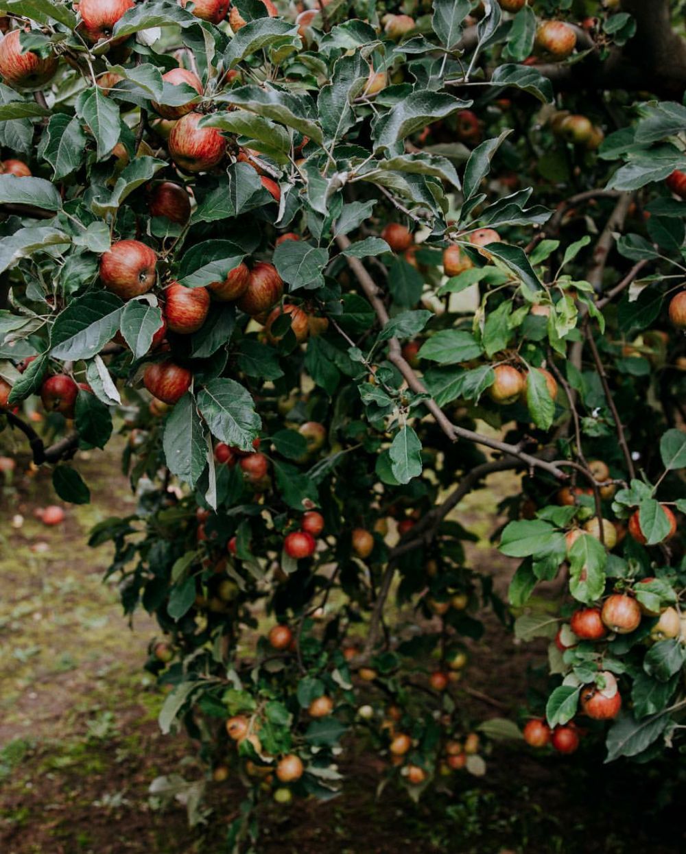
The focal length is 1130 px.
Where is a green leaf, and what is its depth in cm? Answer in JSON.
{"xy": [414, 116], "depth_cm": 118.8}
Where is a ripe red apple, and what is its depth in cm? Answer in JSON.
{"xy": [195, 145], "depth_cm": 123.0}
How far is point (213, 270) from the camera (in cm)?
119.9
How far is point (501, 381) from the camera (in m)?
1.539
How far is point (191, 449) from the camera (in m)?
1.251
